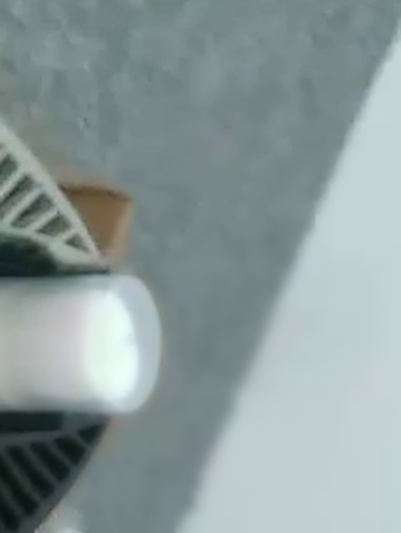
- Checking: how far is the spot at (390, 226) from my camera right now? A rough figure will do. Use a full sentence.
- The camera depth at the spot at (390, 226) is 51 cm.
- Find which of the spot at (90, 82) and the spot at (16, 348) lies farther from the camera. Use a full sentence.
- Ranking the spot at (90, 82) and the spot at (16, 348) by depth, the farther comes out as the spot at (90, 82).
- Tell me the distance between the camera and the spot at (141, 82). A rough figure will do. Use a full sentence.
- The spot at (141, 82) has a depth from the camera of 39 cm.
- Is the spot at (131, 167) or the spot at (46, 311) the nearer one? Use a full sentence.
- Weighing the spot at (131, 167) against the spot at (46, 311) for camera distance, the nearer is the spot at (46, 311).
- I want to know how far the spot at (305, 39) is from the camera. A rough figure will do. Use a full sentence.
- The camera sees the spot at (305, 39) at a depth of 46 cm.
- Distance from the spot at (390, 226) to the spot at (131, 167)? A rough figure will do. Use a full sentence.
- In the real scene, the spot at (131, 167) and the spot at (390, 226) are separated by 18 cm, point to point.
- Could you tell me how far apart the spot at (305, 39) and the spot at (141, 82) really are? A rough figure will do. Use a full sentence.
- The spot at (141, 82) lies at a distance from the spot at (305, 39) of about 11 cm.
